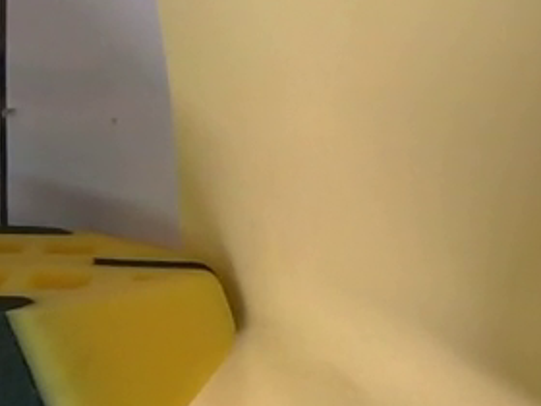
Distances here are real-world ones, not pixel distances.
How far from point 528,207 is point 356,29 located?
1.48 inches

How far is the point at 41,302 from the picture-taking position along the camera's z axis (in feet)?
0.39

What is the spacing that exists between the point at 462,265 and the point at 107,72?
0.09 metres

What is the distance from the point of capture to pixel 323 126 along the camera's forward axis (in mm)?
123

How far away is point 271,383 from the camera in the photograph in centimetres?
14.1

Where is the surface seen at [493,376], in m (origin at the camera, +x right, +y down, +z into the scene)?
(0.032, 0.025, 0.107)

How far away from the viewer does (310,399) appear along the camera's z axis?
0.14 metres

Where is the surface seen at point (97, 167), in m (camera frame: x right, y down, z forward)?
(-0.038, -0.008, 0.171)

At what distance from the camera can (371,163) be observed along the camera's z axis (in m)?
0.12

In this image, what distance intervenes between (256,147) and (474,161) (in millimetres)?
43

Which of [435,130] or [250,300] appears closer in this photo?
[435,130]

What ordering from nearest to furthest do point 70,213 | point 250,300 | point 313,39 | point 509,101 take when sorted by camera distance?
point 509,101 < point 313,39 < point 250,300 < point 70,213

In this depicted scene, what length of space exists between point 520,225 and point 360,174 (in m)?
0.03

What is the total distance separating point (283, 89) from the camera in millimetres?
128

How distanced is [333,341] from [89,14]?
0.294 feet

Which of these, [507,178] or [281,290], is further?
[281,290]

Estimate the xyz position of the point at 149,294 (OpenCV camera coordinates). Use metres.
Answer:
(-0.020, 0.015, 0.128)

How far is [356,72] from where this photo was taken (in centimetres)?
11.6

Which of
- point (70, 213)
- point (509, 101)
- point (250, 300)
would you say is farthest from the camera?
point (70, 213)

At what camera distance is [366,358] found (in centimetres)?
12.4

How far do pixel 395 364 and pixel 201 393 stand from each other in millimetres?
50

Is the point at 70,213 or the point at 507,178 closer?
the point at 507,178

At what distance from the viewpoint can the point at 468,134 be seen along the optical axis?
0.345ft
